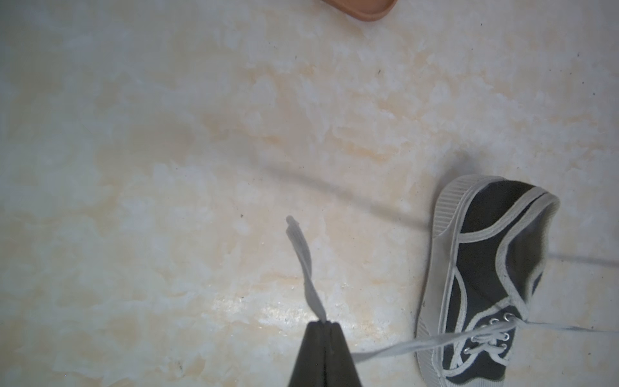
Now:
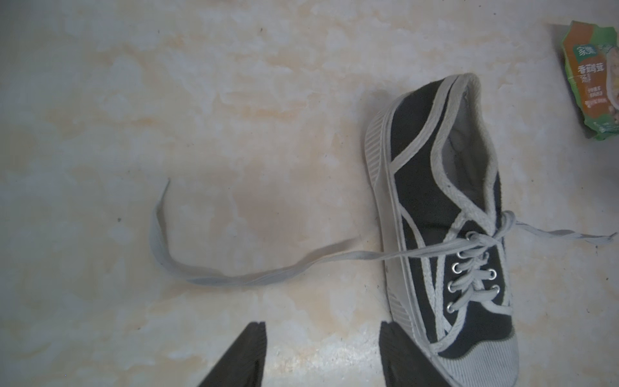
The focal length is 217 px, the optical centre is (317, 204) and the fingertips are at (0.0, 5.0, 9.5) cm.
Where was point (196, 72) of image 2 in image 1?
[318, 103]
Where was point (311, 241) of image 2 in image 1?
[372, 266]
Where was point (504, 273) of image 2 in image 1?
[514, 338]
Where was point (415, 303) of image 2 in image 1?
[441, 340]
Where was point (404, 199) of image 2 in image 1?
[462, 265]
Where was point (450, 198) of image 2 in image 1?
[502, 284]
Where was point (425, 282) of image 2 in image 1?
[455, 329]
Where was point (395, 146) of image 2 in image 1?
[469, 223]
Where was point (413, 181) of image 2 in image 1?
[476, 258]
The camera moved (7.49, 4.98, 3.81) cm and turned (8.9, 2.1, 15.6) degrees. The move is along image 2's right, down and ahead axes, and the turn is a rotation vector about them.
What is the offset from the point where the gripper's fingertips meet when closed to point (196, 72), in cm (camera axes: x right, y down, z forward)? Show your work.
In image 1: (318, 103)
Lens distortion: small
Without the rotation = (318, 103) rotated by (-8.9, -2.1, -15.6) degrees = (289, 145)
Disparity in x = 289 - 196 = 93 px
Pixels from centre = 289 - 317 = -28 px
Depth = (focal length × move right - pixels from centre × move ahead) / disparity = (217 × 7.49 - (-28) × 3.81) / 93 = (1625.33 - (-106.68)) / 93 = 1732.01 / 93 = 18.6 cm
Right of the camera ≈ -10.3 cm
Down from the camera ≈ -10.6 cm
From the fingertips = (right, down, depth) - fingertips = (-10.3, -10.6, 18.6) - (0.0, 5.0, 9.5) = (-10.3, -15.6, 9.1) cm
If I closed now, would that point be between the fingertips? no
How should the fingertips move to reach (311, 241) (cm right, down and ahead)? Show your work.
In image 1: (372, 266)
Lens distortion: small
Without the rotation = (372, 266) rotated by (-8.9, -2.1, -15.6) degrees = (386, 286)
Disparity in x = 386 - 311 = 75 px
Pixels from centre = 386 - 317 = 69 px
Depth = (focal length × move right - pixels from centre × move ahead) / disparity = (217 × 7.49 - 69 × 3.81) / 75 = (1625.33 - 262.89) / 75 = 1362.44 / 75 = 18.2 cm
Right of the camera ≈ -0.5 cm
Down from the camera ≈ 2.9 cm
From the fingertips = (right, down, depth) - fingertips = (-0.5, 2.9, 18.2) - (0.0, 5.0, 9.5) = (-0.5, -2.1, 8.7) cm
If I closed now, would that point be between the fingertips? no
